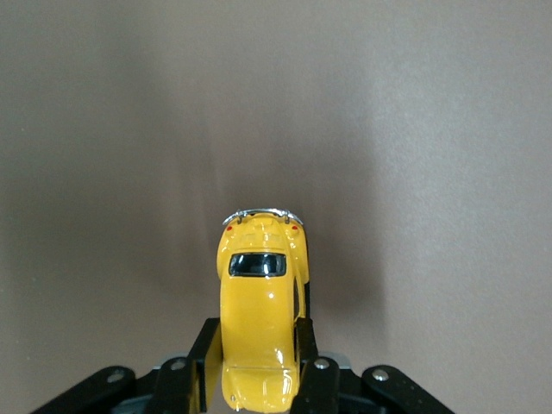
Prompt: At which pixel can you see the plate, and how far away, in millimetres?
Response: Not found.

Prompt: Estimate the true distance between point (236, 224) and point (381, 337). Answer in millimetres. Just the number.
Response: 97

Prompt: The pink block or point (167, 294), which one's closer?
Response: Not in view.

Prompt: dist point (161, 21) to the yellow beetle car at (258, 293)? Answer in millimetres. Just the number.
Response: 150

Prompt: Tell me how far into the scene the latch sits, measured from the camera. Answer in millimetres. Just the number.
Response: No latch visible.

